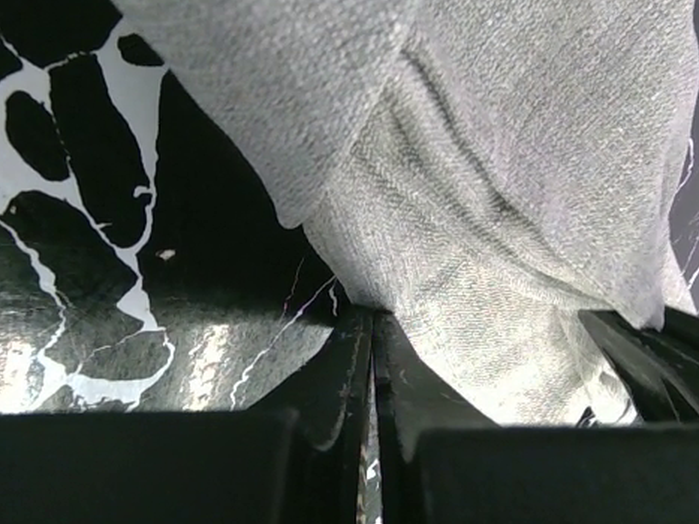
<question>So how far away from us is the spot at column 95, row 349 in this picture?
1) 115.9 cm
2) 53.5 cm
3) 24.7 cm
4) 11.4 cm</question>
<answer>4)</answer>
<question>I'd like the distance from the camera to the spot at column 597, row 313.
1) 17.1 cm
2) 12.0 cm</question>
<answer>1)</answer>
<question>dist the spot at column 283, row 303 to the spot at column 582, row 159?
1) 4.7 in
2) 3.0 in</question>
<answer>2)</answer>
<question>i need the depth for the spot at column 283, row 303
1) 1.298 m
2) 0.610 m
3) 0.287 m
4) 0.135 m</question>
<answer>4)</answer>
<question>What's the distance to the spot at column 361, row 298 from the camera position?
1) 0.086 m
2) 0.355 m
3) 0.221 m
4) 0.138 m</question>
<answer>4)</answer>
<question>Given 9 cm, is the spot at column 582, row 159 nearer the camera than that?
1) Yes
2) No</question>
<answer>2)</answer>
